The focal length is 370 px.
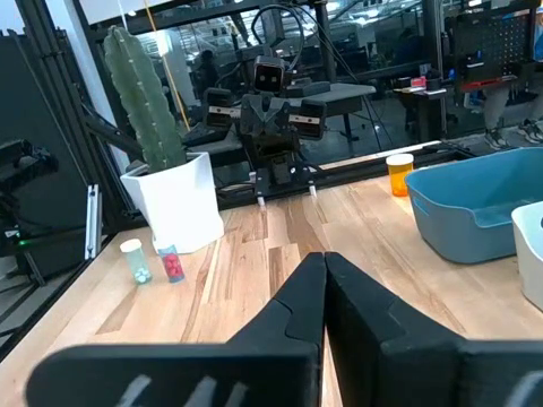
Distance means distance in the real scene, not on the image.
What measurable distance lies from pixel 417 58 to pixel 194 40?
7.003 feet

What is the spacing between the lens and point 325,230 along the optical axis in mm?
570

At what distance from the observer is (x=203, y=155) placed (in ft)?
1.97

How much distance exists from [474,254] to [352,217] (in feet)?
0.74

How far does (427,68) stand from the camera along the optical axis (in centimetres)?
269.3

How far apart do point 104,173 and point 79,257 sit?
187 millimetres

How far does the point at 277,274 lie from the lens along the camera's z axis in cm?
47.8

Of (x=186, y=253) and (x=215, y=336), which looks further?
(x=186, y=253)

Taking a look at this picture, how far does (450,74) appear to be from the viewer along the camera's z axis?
250.0cm

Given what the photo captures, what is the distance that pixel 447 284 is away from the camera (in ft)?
1.25

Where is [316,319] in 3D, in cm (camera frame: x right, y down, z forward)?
(0.8, 2.1, 6.5)

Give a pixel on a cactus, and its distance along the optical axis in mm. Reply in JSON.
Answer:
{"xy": [144, 102], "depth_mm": 568}

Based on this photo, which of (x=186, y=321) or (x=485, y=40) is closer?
(x=186, y=321)

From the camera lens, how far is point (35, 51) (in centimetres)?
65.9

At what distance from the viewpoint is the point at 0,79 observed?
2.67 m

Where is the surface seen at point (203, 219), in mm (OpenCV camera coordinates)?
(-110, 27, 605)

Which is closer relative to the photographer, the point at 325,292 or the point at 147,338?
the point at 325,292

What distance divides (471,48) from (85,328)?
2.40 meters
